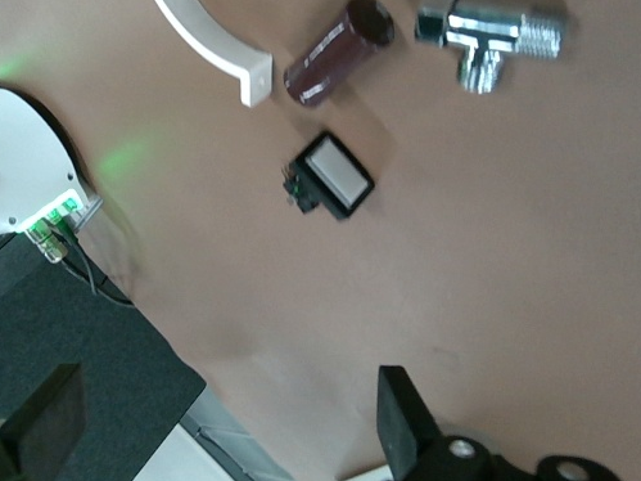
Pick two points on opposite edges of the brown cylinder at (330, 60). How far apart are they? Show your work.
Actual size ~ 6.5 cm
Endpoints: (293, 98), (383, 8)
Apparent size = sqrt((383 - 293)**2 + (98 - 8)**2) = 127 px
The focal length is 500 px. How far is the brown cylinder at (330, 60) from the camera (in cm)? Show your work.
Depth = focal length * actual size / apparent size = 500 * 6.5 / 127 = 25.6 cm
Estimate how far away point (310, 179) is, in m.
0.30
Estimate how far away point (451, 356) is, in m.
0.39
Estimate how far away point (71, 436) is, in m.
0.14
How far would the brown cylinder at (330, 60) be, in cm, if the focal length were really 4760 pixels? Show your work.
Depth = focal length * actual size / apparent size = 4760 * 6.5 / 127 = 243.6 cm
